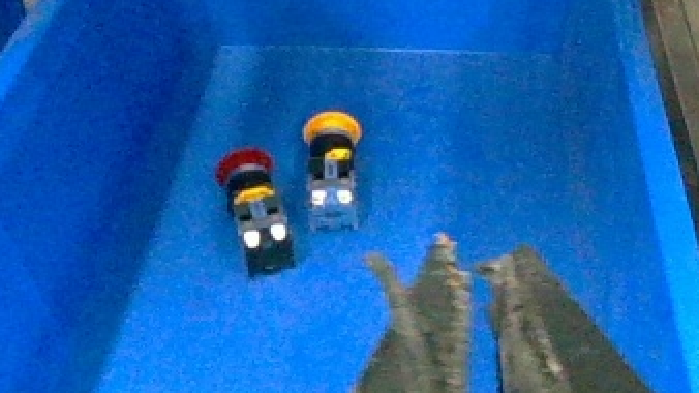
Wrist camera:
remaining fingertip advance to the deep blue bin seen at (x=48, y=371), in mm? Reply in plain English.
Close to 237 millimeters.
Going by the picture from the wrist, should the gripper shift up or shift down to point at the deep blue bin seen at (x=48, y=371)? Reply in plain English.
It has to go down to point at the deep blue bin seen at (x=48, y=371).
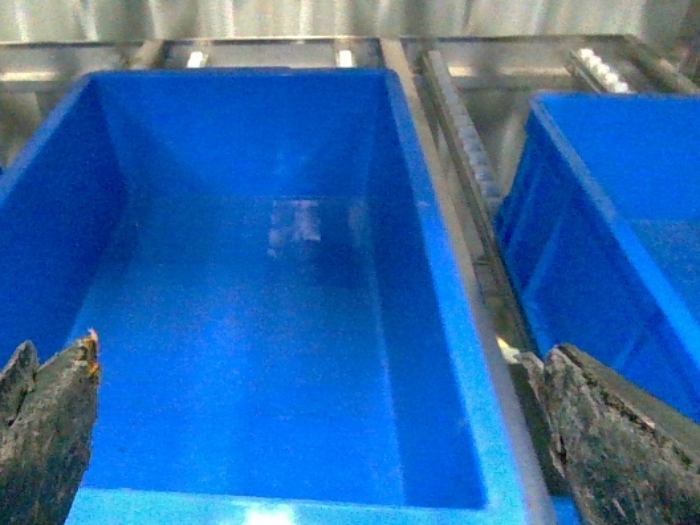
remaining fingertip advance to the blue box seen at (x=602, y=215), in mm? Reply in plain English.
Close to 297 millimeters.
